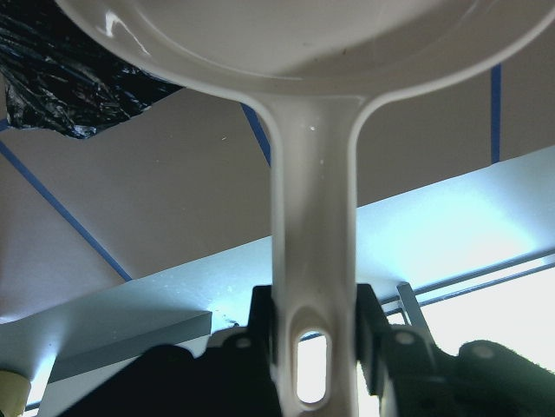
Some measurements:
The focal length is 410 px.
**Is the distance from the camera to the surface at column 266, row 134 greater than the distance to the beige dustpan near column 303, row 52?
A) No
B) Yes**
B

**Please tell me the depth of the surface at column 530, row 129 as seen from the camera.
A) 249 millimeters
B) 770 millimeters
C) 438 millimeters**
C

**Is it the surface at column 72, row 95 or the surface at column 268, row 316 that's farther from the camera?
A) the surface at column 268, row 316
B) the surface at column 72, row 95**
B

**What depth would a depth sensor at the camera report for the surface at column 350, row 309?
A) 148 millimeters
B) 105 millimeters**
A

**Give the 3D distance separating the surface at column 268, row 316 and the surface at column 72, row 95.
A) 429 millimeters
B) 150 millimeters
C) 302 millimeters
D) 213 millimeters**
D

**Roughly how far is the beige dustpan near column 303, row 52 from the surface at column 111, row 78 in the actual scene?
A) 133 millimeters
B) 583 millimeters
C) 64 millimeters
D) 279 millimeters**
A

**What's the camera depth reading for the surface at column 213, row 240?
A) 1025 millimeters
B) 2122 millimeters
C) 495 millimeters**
C

